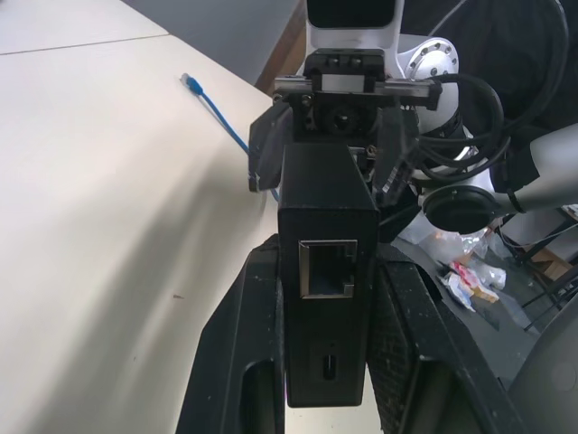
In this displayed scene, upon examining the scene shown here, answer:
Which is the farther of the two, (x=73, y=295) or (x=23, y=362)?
(x=73, y=295)

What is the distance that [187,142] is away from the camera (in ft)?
1.16

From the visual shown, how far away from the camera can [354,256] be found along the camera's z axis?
73 millimetres

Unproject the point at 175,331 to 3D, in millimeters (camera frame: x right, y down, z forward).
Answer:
(-62, 62, 195)

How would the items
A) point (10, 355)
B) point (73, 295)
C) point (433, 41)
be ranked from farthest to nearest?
point (433, 41) > point (73, 295) > point (10, 355)

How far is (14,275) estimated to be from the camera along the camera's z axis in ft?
0.56

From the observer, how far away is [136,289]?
201mm

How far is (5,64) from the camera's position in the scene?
0.29 metres

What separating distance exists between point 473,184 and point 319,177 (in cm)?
28.8

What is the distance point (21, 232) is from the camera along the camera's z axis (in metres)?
0.19

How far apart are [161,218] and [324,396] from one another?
0.20 m

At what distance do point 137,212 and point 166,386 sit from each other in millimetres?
123

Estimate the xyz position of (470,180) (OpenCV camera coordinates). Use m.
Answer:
(0.164, -0.035, 0.322)

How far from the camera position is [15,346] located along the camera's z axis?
0.15 meters

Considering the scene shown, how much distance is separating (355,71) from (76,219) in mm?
181

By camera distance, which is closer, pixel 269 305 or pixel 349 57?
pixel 269 305

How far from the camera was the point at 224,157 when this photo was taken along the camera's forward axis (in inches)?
14.76

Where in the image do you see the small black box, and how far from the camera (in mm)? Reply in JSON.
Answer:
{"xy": [326, 271], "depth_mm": 74}
